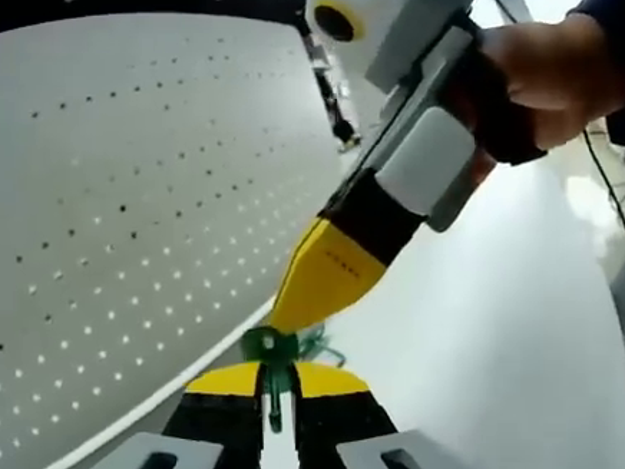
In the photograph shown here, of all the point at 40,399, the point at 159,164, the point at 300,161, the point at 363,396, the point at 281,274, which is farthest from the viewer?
the point at 300,161

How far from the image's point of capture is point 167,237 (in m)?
0.26

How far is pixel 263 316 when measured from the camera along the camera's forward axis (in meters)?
0.35

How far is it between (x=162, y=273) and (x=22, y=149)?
0.17m

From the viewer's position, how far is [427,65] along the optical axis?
0.10 m

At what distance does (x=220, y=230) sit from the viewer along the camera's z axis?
1.008ft

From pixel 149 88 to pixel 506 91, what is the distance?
0.935ft

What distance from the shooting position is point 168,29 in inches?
9.63

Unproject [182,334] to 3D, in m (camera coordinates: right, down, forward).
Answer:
(-0.123, 0.099, 0.264)

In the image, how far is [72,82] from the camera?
0.17 m

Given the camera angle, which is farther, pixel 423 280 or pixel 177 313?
pixel 423 280

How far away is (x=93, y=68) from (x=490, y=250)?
461 mm

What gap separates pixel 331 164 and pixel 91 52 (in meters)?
0.39

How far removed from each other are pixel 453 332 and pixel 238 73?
1.193 feet

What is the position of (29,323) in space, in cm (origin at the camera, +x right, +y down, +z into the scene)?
(-20.9, 7.3, 14.7)

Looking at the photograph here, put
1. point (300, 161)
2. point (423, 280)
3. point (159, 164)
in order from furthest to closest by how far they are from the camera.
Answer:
point (300, 161) → point (423, 280) → point (159, 164)

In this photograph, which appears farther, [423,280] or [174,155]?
[423,280]

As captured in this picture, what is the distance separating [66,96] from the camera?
0.17 meters

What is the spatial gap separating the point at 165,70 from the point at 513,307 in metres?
0.40

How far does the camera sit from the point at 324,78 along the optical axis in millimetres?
4366

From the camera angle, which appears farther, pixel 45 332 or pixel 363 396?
pixel 45 332

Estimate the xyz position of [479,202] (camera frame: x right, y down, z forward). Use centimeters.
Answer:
(28.4, -4.9, 45.9)

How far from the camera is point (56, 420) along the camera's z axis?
0.489 feet
